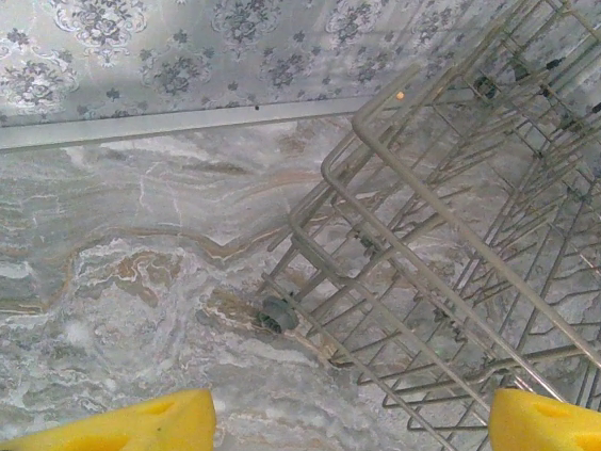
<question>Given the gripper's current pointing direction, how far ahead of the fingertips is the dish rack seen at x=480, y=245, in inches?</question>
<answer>3.6 in.</answer>
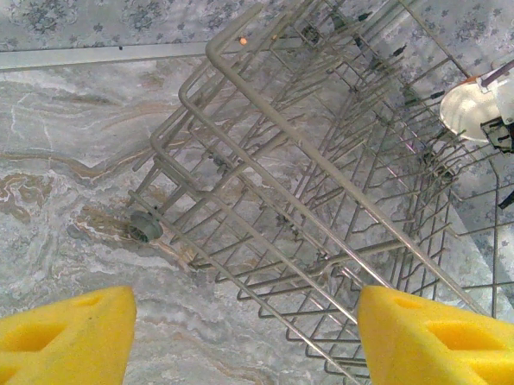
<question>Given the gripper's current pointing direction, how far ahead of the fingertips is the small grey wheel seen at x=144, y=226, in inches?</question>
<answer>8.0 in.</answer>
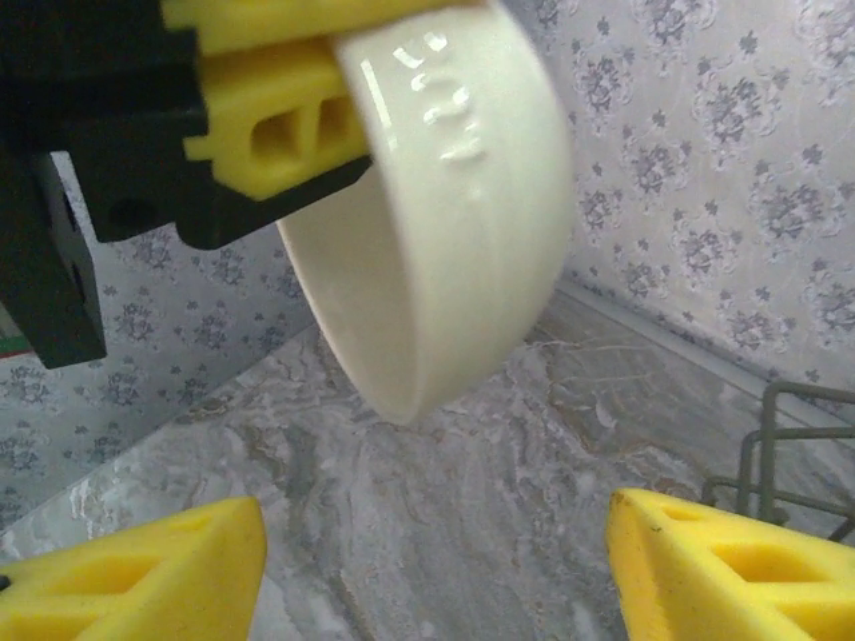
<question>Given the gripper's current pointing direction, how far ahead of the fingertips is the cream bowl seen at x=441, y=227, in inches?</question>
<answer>0.5 in.</answer>
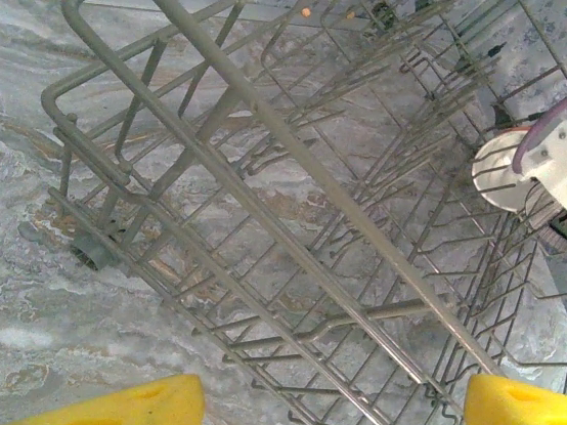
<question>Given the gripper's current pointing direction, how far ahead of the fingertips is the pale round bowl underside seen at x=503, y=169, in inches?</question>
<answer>13.9 in.</answer>
